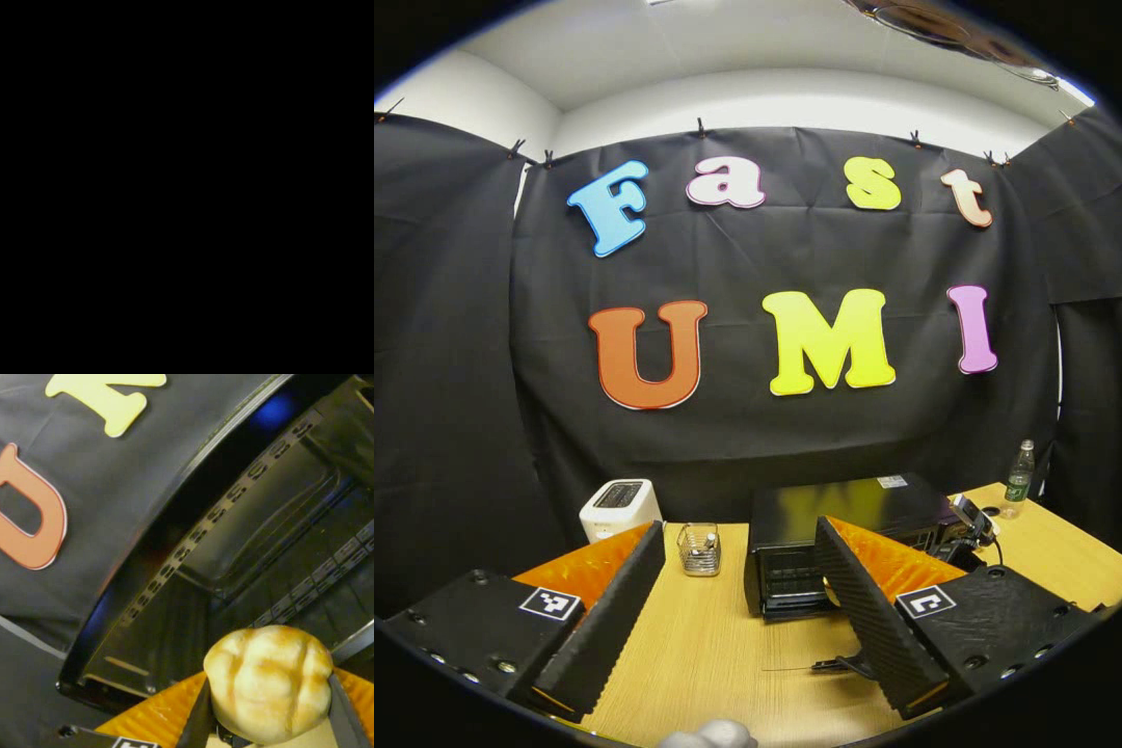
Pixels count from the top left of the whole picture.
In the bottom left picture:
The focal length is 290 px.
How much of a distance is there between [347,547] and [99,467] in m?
0.52

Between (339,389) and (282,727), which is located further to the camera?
(282,727)

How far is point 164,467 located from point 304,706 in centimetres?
52.7

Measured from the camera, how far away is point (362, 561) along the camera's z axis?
0.641 feet

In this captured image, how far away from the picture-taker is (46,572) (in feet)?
2.30

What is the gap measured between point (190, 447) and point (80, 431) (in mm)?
260

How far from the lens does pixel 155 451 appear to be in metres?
0.52

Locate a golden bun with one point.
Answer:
[269, 681]

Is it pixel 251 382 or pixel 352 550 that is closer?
pixel 352 550

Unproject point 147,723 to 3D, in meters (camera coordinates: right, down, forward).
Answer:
(-0.020, 0.068, 0.089)

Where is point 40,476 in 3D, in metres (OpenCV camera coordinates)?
(-0.371, -0.221, 0.574)

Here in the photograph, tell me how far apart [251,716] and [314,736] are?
139 millimetres

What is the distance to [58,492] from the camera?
0.59 metres

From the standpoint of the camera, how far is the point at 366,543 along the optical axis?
195 millimetres

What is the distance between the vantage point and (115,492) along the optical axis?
572 millimetres

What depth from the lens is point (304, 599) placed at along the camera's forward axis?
227 mm

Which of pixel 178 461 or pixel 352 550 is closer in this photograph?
pixel 352 550

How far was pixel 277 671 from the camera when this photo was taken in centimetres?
11.1
